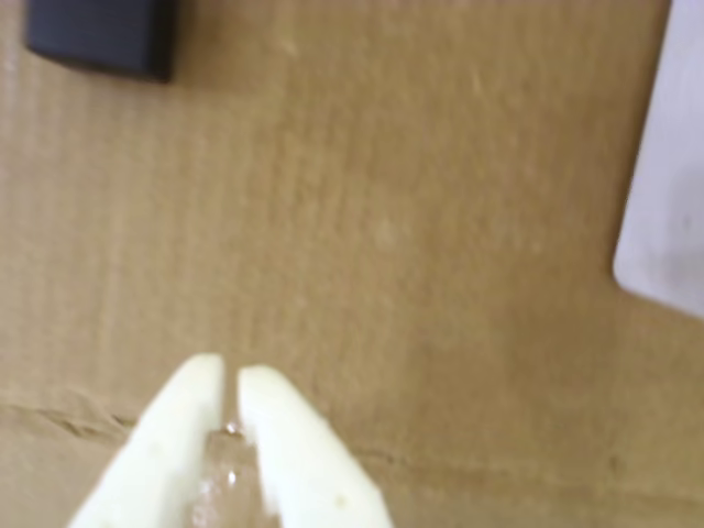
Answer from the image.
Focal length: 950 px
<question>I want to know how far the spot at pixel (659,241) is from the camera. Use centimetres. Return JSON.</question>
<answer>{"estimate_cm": 14.5}</answer>
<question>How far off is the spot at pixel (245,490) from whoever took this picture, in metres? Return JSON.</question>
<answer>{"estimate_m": 0.158}</answer>
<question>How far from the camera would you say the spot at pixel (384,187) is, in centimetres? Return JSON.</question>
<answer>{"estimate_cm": 14.8}</answer>
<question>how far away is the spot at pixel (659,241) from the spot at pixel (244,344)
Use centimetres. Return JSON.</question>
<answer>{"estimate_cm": 6.8}</answer>
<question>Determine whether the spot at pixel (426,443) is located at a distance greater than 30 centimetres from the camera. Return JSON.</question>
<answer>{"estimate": false}</answer>
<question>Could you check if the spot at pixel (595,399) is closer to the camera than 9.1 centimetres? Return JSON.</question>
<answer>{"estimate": false}</answer>
